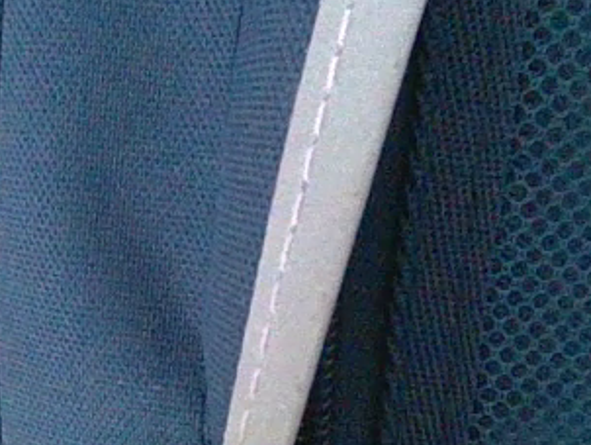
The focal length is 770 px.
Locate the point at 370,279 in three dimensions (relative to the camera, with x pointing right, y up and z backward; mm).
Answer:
(10, -7, -99)

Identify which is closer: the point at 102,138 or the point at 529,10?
the point at 529,10

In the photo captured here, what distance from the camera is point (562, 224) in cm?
10.1

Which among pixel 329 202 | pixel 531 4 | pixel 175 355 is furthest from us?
pixel 175 355

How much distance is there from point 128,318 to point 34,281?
2.2 cm

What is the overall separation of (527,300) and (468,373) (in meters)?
0.012

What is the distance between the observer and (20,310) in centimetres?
14.7

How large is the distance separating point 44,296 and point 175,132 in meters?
0.042

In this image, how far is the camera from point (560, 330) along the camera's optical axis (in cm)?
10.2

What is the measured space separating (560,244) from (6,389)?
0.361ft

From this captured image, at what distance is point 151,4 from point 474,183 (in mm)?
69

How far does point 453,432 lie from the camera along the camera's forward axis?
0.104 metres

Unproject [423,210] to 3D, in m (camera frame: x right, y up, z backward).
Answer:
(0.016, 0.001, -0.100)

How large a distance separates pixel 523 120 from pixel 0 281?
0.104 metres

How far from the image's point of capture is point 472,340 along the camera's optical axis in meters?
0.103

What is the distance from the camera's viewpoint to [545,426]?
10.3 cm

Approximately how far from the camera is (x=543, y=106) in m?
0.099

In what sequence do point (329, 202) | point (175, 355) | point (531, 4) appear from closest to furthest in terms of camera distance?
point (329, 202) → point (531, 4) → point (175, 355)

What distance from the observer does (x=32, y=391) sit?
147 millimetres

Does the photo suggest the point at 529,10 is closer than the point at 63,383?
Yes

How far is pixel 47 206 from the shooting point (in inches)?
5.66

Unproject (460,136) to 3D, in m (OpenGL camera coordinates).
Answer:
(0.021, 0.011, -0.099)

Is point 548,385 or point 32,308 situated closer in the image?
point 548,385
